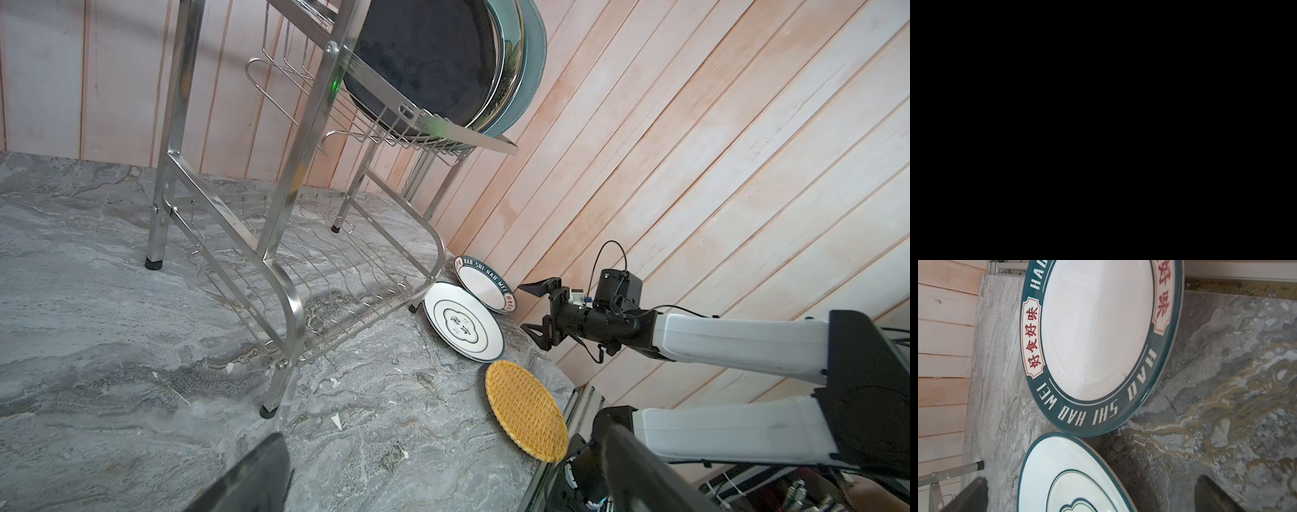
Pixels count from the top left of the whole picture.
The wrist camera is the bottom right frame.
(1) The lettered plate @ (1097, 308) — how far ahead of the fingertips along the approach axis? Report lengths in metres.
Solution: Approx. 0.128m.
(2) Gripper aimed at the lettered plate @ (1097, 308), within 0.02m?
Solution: No.
